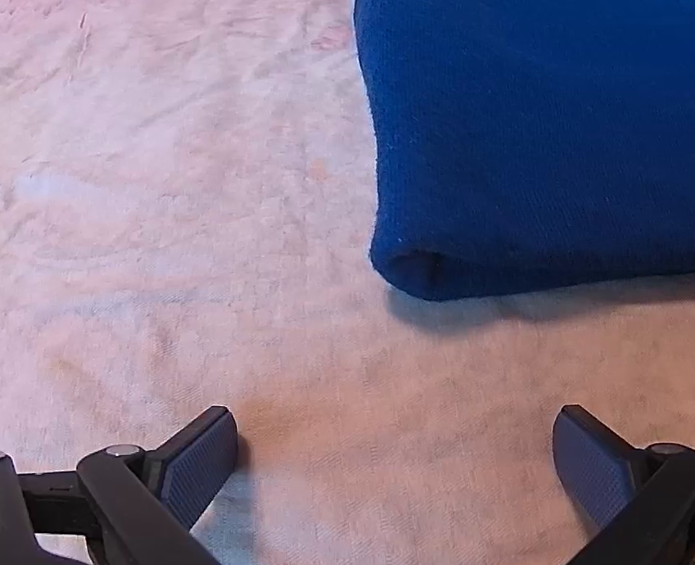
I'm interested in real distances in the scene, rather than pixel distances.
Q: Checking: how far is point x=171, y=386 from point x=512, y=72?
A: ~15.2 cm
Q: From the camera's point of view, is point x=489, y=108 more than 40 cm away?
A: No
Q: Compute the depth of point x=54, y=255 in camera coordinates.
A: ~20.8 cm
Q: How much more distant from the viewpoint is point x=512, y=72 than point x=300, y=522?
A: ~5.7 cm
